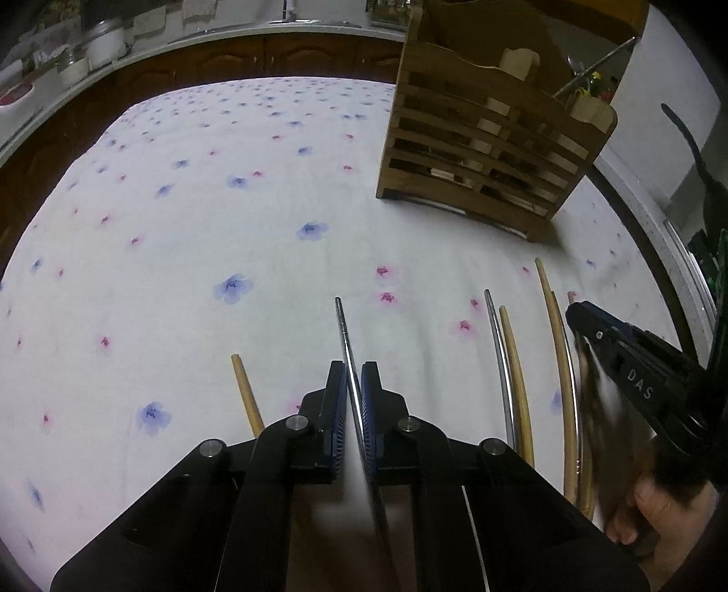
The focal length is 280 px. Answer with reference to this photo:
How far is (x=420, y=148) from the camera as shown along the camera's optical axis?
0.524ft

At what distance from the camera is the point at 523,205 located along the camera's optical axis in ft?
0.577

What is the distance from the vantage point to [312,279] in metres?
0.149

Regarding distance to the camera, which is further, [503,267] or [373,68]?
[373,68]

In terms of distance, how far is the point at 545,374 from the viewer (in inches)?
5.41

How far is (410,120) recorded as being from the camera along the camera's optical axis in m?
0.140

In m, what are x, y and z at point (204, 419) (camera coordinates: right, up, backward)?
(-0.065, -0.053, -0.105)

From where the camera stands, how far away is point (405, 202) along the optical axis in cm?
19.4

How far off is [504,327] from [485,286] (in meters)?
0.029

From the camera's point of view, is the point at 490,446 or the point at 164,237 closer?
the point at 490,446

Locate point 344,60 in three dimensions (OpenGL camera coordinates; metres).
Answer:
(-0.024, 0.928, -0.798)

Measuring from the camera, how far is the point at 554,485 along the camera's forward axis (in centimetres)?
10.1

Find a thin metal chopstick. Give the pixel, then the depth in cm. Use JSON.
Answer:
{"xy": [342, 328], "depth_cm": 13.7}

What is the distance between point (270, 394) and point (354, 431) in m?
0.040

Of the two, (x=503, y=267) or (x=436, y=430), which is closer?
(x=436, y=430)

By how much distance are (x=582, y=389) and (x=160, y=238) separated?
0.297 m

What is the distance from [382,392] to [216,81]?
4.153ft

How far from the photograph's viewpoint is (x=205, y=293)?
0.136 metres
